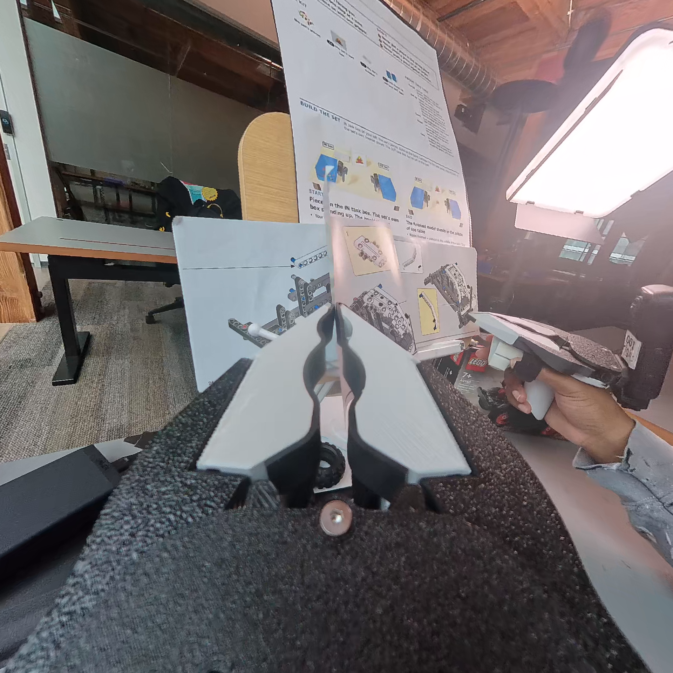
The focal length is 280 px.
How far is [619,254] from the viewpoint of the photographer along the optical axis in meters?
3.580

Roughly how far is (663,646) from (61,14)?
4.283 metres

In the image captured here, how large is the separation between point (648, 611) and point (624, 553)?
0.062 metres

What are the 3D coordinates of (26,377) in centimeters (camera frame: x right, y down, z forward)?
(-146.7, 19.5, 133.4)

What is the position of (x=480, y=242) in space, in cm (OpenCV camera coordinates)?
(125.8, -82.2, 247.5)

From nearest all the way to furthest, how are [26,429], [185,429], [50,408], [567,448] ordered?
1. [185,429]
2. [567,448]
3. [26,429]
4. [50,408]

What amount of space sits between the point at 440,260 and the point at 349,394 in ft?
0.790

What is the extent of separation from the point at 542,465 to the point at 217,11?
12.791 feet

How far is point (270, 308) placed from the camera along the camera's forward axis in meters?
0.230

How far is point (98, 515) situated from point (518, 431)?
23.04 inches

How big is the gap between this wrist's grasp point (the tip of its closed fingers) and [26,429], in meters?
1.563

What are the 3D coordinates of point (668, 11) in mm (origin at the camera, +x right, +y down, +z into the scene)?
(2976, -2920, 2533)

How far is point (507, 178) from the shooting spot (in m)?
2.116

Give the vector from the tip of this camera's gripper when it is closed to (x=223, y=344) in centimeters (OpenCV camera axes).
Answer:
(-8.6, 2.1, 6.3)

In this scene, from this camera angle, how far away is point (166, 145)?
9.119ft

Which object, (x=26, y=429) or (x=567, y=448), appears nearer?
(x=567, y=448)

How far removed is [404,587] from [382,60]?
1.552 ft

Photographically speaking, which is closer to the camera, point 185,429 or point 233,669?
point 233,669

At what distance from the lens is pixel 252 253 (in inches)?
8.74

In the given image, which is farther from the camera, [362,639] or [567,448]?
[567,448]

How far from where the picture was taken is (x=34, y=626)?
19.0 cm

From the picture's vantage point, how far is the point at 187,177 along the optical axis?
2.963 meters

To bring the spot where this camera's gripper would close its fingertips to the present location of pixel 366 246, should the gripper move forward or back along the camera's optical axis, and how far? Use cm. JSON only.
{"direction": "forward", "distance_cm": 7.2}

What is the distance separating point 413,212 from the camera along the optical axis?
0.337 metres

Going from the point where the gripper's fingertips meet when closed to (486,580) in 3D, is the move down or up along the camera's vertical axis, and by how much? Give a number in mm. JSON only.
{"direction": "down", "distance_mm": 53}

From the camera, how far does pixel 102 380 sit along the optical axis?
1.423m

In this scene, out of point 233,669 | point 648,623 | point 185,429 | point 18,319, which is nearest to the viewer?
point 233,669
